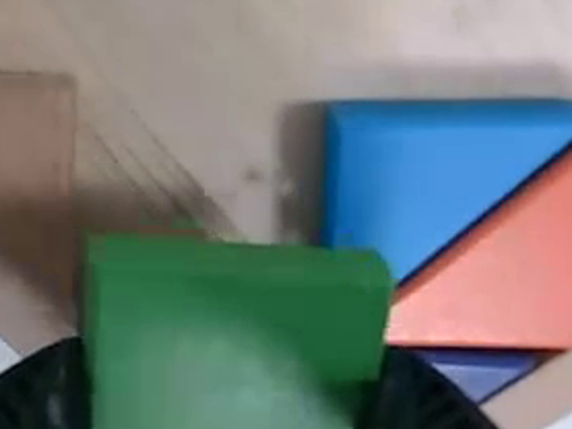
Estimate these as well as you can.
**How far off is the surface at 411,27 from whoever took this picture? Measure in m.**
0.13 meters

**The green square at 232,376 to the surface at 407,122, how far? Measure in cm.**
4 centimeters

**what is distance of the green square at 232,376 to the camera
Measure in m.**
0.12 meters

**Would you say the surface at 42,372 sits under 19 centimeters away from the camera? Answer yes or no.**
yes

